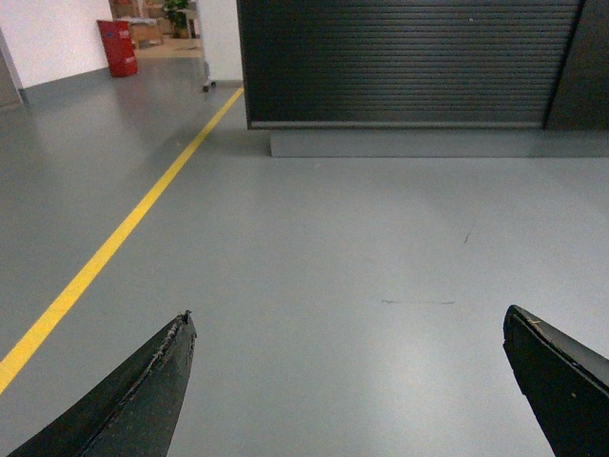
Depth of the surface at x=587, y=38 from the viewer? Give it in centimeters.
155.4
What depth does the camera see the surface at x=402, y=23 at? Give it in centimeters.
155.8
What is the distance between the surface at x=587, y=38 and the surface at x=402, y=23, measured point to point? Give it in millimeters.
755
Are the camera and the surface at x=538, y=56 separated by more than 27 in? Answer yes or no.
yes
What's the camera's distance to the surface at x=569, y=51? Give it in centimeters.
158.3
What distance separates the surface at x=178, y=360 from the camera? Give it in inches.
3.5
